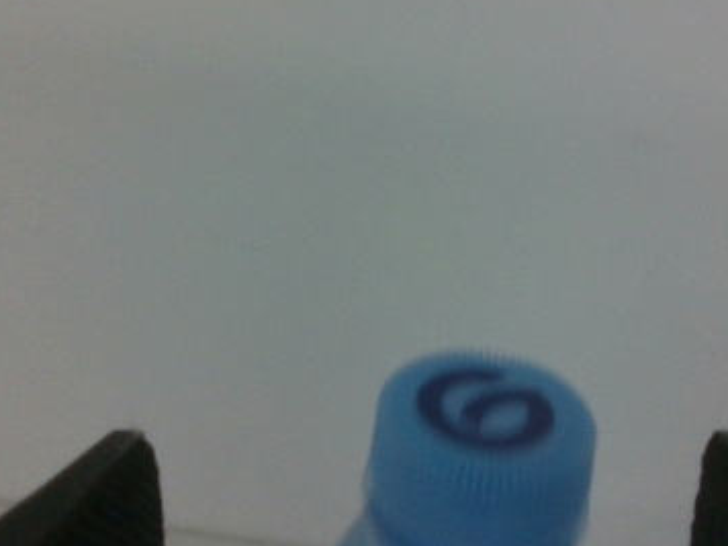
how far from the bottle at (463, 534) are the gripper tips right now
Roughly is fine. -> 1 centimetre in a straight line.
